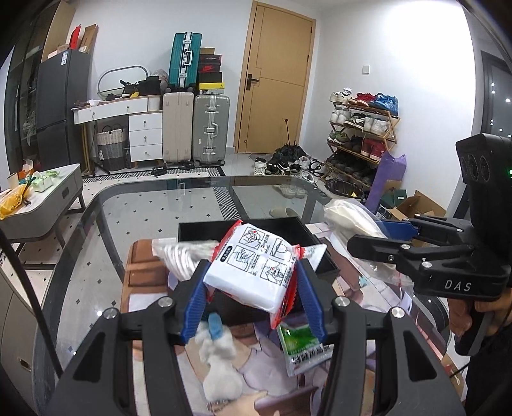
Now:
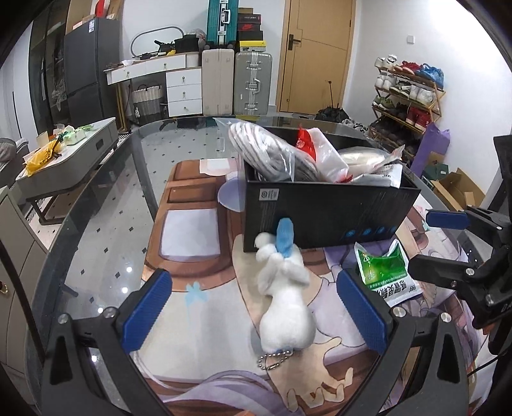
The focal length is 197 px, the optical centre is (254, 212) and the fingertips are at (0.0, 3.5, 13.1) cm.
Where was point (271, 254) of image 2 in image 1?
[204, 339]
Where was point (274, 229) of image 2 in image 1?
[207, 318]
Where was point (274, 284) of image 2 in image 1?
[210, 358]
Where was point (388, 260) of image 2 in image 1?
[309, 330]
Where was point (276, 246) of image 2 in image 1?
[210, 331]
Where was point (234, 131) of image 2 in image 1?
[166, 254]
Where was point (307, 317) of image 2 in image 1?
[234, 380]
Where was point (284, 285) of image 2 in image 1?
[216, 359]
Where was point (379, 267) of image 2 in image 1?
[298, 337]
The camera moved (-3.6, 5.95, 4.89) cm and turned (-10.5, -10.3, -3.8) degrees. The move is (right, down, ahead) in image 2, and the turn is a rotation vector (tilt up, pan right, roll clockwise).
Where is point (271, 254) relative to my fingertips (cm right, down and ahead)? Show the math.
Match in image 1: (204, 339)
Lens distortion: too large to triangulate
Estimated depth ≈ 13.3 cm
Right of the camera = (x − centre x) × depth ÷ focal length = (271 − 254) × 13.3 ÷ 197 = 1.1 cm
Down from the camera = (y − centre y) × depth ÷ focal length = (254 − 212) × 13.3 ÷ 197 = 2.8 cm
From the fingertips = (right, down, depth) − fingertips = (1.1, 2.8, 13.3) − (0.0, 3.5, 13.1) = (1.1, -0.7, 0.2) cm
Between the fingers? yes
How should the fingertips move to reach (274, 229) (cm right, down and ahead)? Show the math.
Match in image 1: (207, 318)
Lens distortion: too large to triangulate
Estimated depth ≈ 15.5 cm
Right of the camera = (x − centre x) × depth ÷ focal length = (274 − 254) × 15.5 ÷ 197 = 1.6 cm
Down from the camera = (y − centre y) × depth ÷ focal length = (229 − 212) × 15.5 ÷ 197 = 1.3 cm
From the fingertips = (right, down, depth) − fingertips = (1.6, 1.3, 15.5) − (0.0, 3.5, 13.1) = (1.6, -2.2, 2.4) cm
Between the fingers? no
